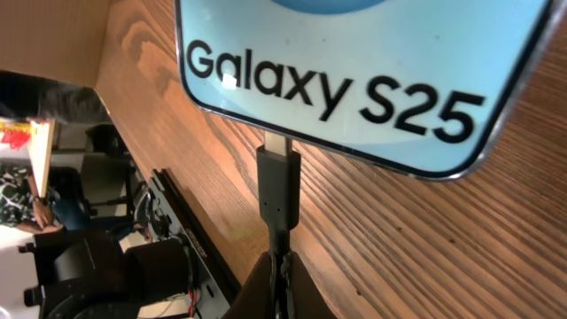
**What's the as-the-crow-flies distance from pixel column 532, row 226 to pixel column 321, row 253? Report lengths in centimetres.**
14.0 centimetres

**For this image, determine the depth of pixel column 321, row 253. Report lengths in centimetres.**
23.8 centimetres

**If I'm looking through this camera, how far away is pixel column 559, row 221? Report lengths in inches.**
5.6 inches

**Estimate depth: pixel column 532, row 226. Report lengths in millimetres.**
149 millimetres

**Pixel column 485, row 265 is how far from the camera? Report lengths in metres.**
0.162 metres

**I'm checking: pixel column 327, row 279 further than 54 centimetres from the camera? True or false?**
false

